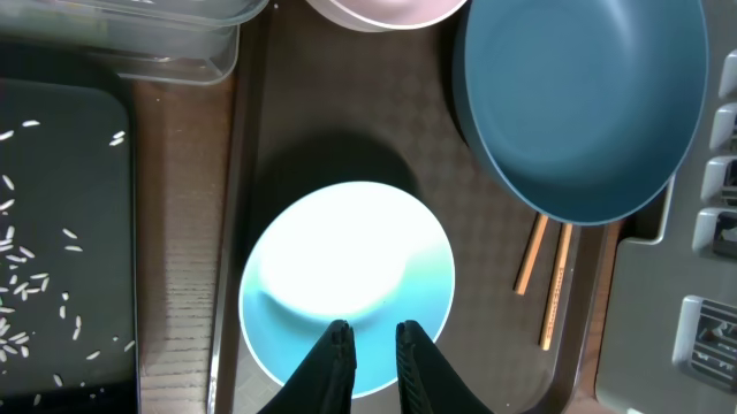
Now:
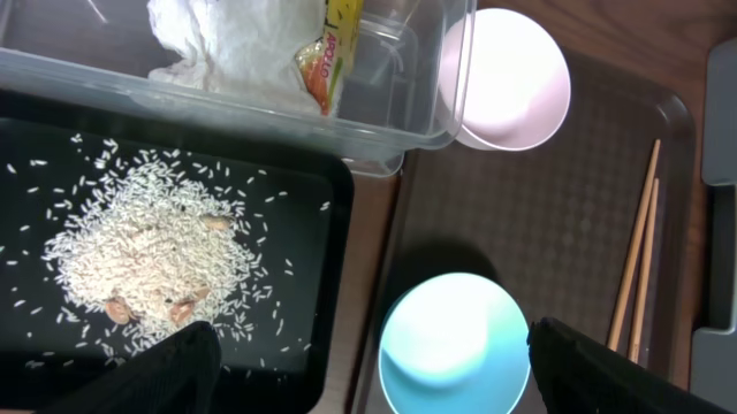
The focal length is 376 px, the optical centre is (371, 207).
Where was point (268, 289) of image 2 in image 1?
[41, 278]
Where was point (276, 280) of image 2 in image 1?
[53, 262]
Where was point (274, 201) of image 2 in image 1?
[16, 139]
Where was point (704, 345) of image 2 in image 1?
[628, 254]
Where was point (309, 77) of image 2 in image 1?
out of view
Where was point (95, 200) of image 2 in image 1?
out of view
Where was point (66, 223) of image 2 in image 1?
out of view
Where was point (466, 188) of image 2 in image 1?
[348, 92]
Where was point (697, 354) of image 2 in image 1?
[620, 267]
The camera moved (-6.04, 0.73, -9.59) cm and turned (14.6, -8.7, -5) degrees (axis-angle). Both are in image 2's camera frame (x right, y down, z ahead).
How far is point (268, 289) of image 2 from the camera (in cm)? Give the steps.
Same point in image 1: (41, 278)
Lens distortion: small
Corrected for the turn = (41, 278) rotated by (-14.6, 8.7, 5) degrees = (104, 343)
Parallax in x = 104 - 268 = -164 px
Pixels from centre = 104 - 371 = -267 px
Depth = (focal length × move right - pixels from centre × move ahead) / parallax = (376 × (-6.04) - (-267) × (-9.59)) / (-164) = (-2271.04 - 2560.53) / (-164) = -4831.57 / (-164) = 29.5 cm
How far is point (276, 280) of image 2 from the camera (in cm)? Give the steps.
Same point in image 1: (53, 262)
Lens distortion: small
Corrected for the turn = (53, 262) rotated by (-14.6, 8.7, 5) degrees = (118, 329)
Parallax in x = 118 - 276 = -158 px
Pixels from centre = 118 - 371 = -253 px
Depth = (focal length × move right - pixels from centre × move ahead) / parallax = (376 × (-6.04) - (-253) × (-9.59)) / (-158) = (-2271.04 - 2426.27) / (-158) = -4697.31 / (-158) = 29.7 cm
